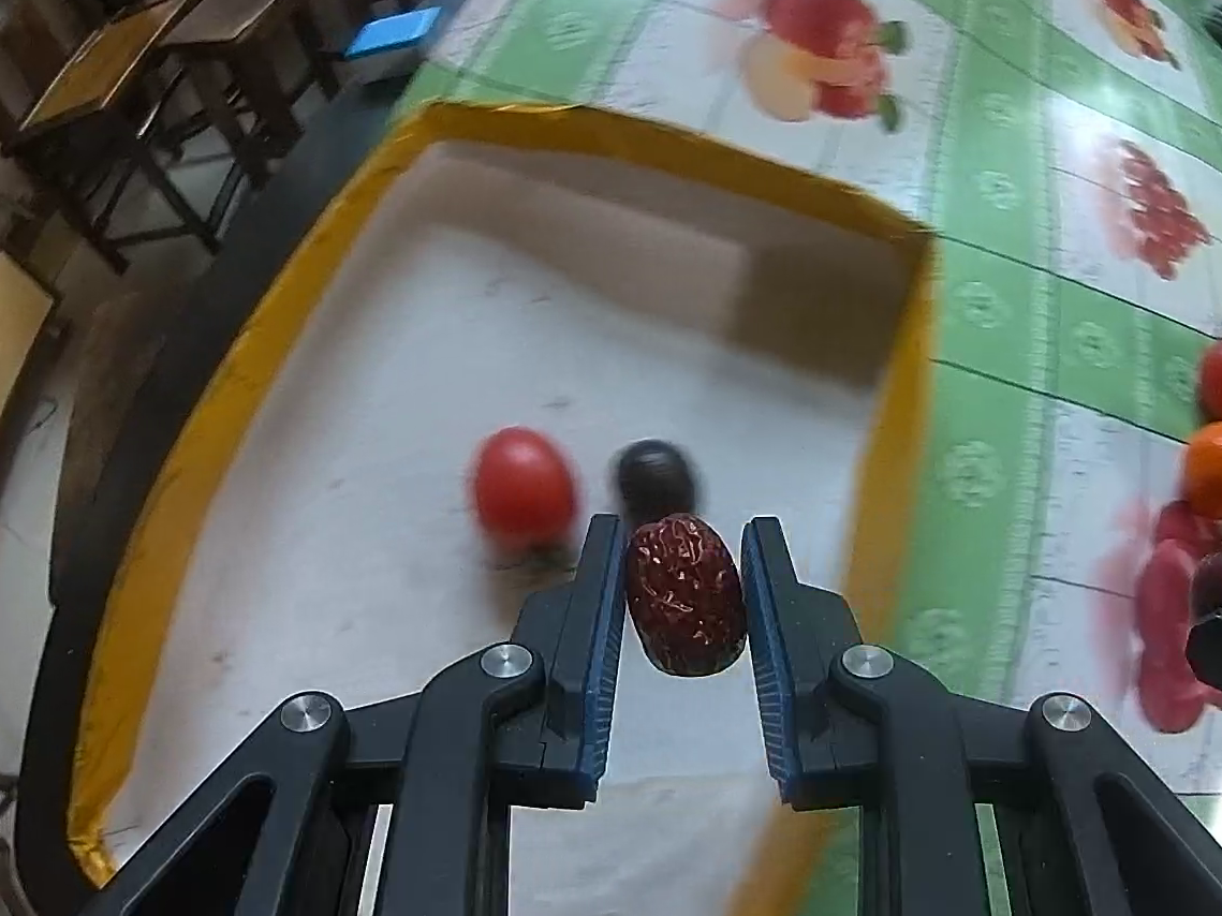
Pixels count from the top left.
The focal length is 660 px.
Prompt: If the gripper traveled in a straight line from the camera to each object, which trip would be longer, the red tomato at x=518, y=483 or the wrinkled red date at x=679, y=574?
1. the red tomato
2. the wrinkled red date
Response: 1

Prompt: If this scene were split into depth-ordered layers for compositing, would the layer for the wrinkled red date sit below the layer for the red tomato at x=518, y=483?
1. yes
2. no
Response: 2

